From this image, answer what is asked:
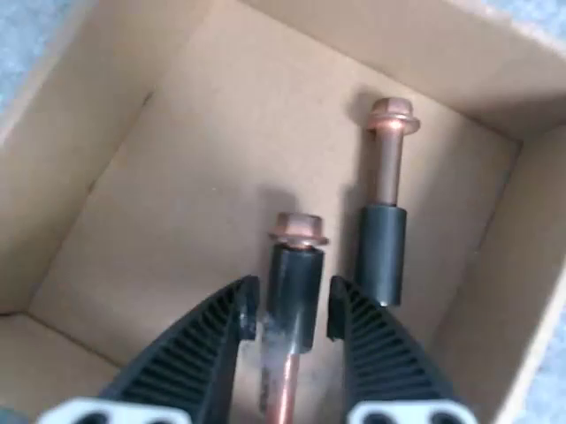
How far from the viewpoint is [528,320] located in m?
0.11

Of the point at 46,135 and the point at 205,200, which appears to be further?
the point at 205,200

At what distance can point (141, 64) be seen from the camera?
0.453ft

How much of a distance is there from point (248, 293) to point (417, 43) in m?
0.10

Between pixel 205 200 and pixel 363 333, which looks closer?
pixel 363 333

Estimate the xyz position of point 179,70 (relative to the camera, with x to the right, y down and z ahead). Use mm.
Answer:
(-45, -56, 158)

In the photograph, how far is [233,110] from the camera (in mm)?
158

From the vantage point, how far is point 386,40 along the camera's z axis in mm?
145

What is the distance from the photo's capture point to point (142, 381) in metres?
0.08

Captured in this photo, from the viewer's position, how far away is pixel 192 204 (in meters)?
0.15

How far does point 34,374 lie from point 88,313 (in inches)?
1.44

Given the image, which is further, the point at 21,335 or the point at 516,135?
the point at 516,135

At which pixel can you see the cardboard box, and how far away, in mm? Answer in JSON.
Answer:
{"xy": [151, 176], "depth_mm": 154}

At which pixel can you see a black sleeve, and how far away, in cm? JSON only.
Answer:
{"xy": [294, 277], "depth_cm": 13.1}

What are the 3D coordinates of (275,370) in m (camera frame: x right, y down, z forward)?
(-0.006, 0.052, 0.131)

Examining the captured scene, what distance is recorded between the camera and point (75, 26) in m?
0.11

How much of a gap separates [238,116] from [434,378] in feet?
0.38

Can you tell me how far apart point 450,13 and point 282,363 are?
4.76 inches

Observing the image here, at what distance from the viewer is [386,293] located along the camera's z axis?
0.13m
